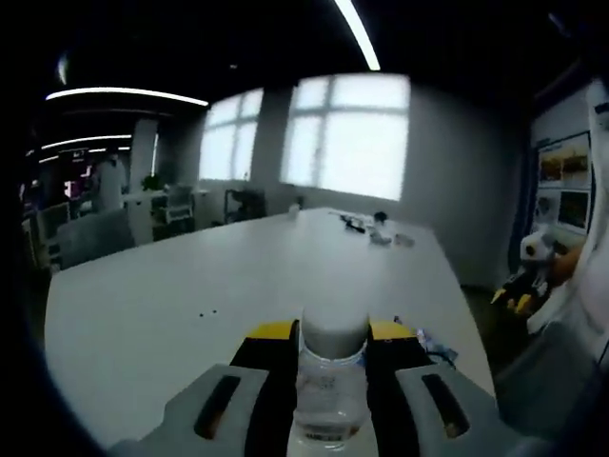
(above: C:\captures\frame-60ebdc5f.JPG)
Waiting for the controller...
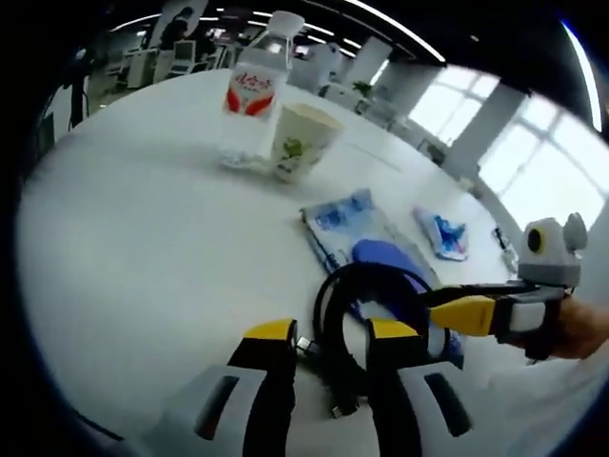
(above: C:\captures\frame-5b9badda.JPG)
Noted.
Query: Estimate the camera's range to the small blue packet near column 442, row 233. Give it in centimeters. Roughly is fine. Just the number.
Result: 31
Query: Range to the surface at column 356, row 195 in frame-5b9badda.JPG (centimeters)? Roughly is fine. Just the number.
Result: 22
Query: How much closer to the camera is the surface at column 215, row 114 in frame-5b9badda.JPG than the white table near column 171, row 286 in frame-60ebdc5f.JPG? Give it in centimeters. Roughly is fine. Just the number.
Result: 15
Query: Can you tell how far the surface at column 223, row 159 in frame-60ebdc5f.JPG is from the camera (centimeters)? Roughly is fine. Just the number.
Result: 345
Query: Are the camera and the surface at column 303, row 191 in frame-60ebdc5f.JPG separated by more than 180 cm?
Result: yes
